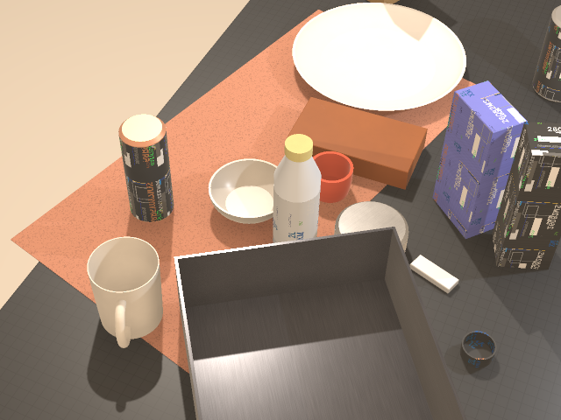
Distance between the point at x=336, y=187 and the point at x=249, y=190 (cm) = 10.9
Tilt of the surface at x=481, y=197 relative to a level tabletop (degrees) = 90
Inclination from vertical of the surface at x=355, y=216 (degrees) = 90
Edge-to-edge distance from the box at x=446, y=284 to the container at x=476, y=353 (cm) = 6.5
